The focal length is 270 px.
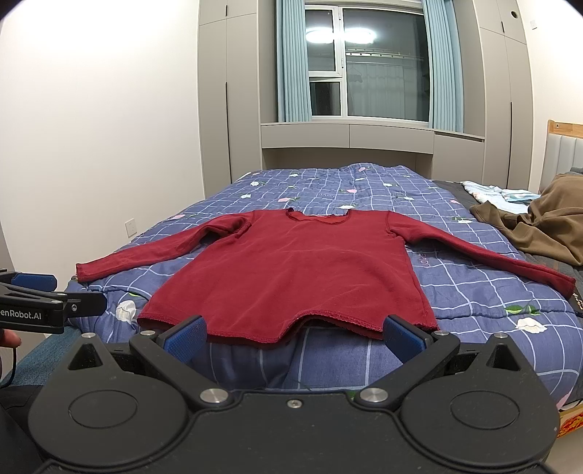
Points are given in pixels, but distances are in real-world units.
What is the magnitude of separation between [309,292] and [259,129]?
1.939m

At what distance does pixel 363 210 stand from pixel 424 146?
1492 millimetres

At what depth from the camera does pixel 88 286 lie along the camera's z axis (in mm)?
398

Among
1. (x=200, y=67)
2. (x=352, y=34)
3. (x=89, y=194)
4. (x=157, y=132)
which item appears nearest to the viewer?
(x=89, y=194)

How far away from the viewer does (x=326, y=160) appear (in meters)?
2.129

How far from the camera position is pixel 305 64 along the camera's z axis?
2083 millimetres

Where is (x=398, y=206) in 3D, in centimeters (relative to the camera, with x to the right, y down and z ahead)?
(31.2, -13.1, 77.8)

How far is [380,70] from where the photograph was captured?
223.7cm

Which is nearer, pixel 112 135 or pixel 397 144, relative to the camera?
pixel 112 135

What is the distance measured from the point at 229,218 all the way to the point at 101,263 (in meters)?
0.310

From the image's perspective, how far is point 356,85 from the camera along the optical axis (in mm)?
2338

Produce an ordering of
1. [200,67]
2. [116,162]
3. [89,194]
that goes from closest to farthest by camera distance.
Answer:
[89,194]
[116,162]
[200,67]

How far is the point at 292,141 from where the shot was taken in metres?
2.003

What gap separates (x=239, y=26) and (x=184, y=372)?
247.6cm

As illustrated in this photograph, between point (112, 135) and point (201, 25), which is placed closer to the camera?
point (112, 135)

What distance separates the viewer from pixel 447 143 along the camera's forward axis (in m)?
1.764

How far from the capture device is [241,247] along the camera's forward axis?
53.0cm

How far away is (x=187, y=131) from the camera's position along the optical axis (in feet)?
6.204

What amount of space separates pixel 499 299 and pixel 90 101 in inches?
67.97

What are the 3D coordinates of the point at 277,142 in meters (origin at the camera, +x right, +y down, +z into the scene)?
(-0.144, -0.844, 2.022)

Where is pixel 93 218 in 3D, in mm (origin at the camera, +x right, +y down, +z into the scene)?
(-1059, -168, 1134)

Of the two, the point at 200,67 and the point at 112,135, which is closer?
the point at 112,135

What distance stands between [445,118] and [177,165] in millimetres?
2351
